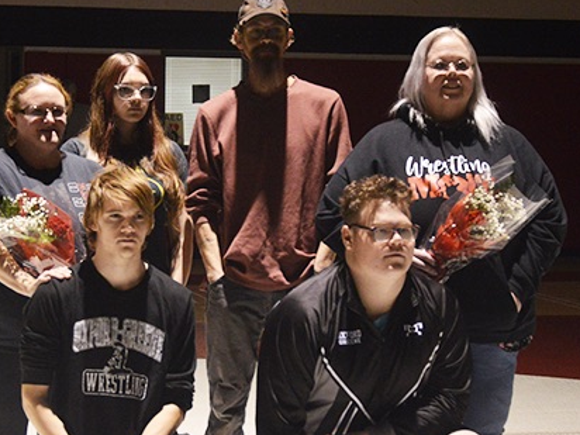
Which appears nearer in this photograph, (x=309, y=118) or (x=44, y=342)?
(x=44, y=342)

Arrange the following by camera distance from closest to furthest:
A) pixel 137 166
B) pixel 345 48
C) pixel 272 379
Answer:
pixel 272 379 → pixel 137 166 → pixel 345 48

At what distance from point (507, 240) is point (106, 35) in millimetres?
10180

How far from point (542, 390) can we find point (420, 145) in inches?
145

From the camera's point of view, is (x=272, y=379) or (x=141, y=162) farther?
(x=141, y=162)

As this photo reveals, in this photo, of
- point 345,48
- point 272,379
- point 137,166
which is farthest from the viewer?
point 345,48

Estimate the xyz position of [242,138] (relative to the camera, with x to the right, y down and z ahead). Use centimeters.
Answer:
(-15, -25, 394)

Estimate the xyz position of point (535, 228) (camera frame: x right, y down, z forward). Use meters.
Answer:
(0.69, 0.03, 3.50)

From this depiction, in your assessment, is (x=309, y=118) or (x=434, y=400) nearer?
(x=434, y=400)

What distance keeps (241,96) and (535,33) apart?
1067 cm

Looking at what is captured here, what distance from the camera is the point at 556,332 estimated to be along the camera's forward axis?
8.96m

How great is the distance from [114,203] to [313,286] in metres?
0.58

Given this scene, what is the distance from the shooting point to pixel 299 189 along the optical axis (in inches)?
154

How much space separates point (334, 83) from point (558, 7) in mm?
2790

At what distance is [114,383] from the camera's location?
3.27 m

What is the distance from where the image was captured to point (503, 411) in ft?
11.4

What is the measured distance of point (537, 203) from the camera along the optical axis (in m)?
3.39

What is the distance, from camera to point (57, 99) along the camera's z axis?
3.59m

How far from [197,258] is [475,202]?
10700mm

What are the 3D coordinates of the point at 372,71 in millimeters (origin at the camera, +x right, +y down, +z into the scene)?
(924, -1647, 13783)

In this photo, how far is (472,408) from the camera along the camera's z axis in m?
3.43

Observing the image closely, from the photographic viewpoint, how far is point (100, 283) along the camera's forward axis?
3333 millimetres

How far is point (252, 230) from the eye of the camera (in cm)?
391
